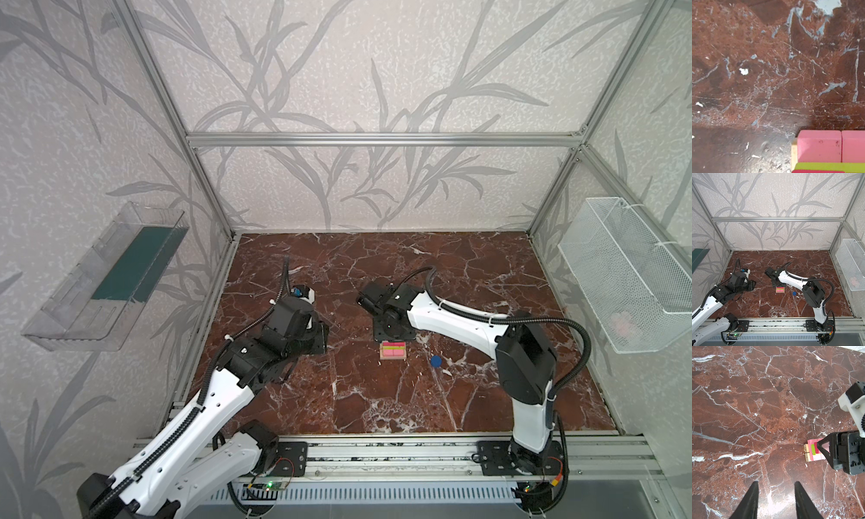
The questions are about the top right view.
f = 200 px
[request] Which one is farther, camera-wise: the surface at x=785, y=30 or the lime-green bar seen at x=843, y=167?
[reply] surface at x=785, y=30
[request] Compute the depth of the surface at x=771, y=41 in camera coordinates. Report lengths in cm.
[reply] 15.7
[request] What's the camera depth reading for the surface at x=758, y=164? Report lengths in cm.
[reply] 17.2
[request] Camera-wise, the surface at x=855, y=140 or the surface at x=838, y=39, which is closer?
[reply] surface at x=855, y=140
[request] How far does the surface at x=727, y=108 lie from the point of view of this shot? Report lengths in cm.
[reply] 17.3
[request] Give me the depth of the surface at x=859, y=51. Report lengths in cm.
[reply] 14.1
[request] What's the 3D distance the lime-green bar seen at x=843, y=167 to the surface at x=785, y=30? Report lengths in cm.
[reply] 9.7
